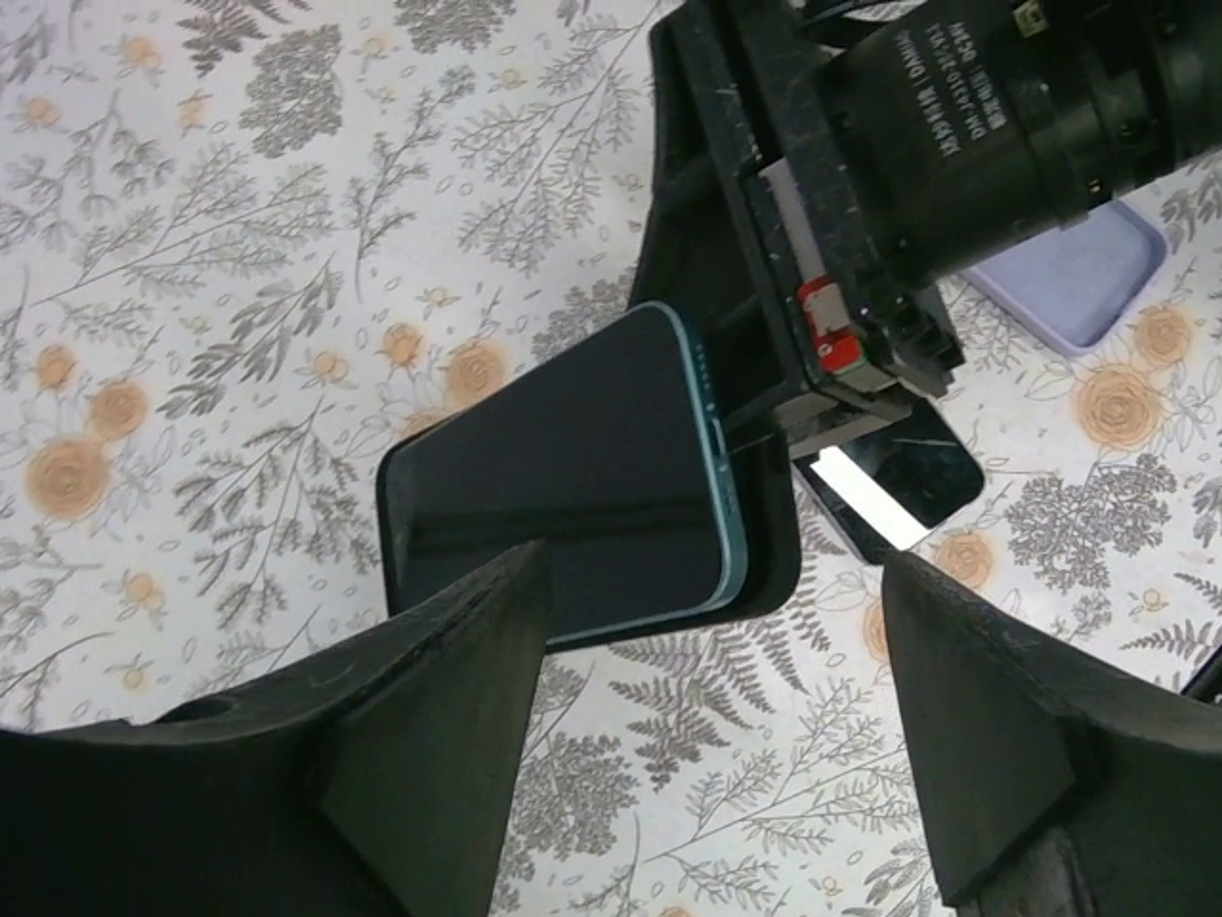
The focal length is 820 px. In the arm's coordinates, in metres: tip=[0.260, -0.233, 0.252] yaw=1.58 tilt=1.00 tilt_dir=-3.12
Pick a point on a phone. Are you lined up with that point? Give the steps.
Phone: pixel (581, 463)
Spot straight below the gripper: (708, 571)
Gap right in the image ≈ -0.032 m
Gap up in the image ≈ 0.026 m
Image right, in the arm's axes = (cos(yaw), sin(yaw)) = (cos(1.58), sin(1.58)) = (-0.009, 1.000)
Image up, in the arm's axes = (-sin(yaw), cos(yaw)) = (-1.000, -0.009)
Move = gap right · image right + gap up · image up = -0.032 · (-0.009, 1.000) + 0.026 · (-1.000, -0.009) = (-0.026, -0.032) m
New position = tip + move = (0.260, -0.233) + (-0.026, -0.032) = (0.234, -0.265) m
Distance to move = √((-0.026)² + (-0.032)²) = 0.041 m
Lined up (within 0.02 m)? 0.041 ≥ 0.02, so no
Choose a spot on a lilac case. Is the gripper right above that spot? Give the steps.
Lilac case: pixel (1066, 277)
Spot straight below the gripper: (708, 571)
Gap right in the image ≈ 0.167 m
Gap up in the image ≈ 0.143 m
Image right, in the arm's axes = (cos(yaw), sin(yaw)) = (cos(1.58), sin(1.58)) = (-0.009, 1.000)
Image up, in the arm's axes = (-sin(yaw), cos(yaw)) = (-1.000, -0.009)
Move = gap right · image right + gap up · image up = 0.167 · (-0.009, 1.000) + 0.143 · (-1.000, -0.009) = (-0.145, 0.166) m
New position = tip + move = (0.260, -0.233) + (-0.145, 0.166) = (0.115, -0.067) m
Distance to move = √((-0.145)² + 0.166²) = 0.220 m
Lined up (within 0.02 m)? 0.220 ≥ 0.02, so no
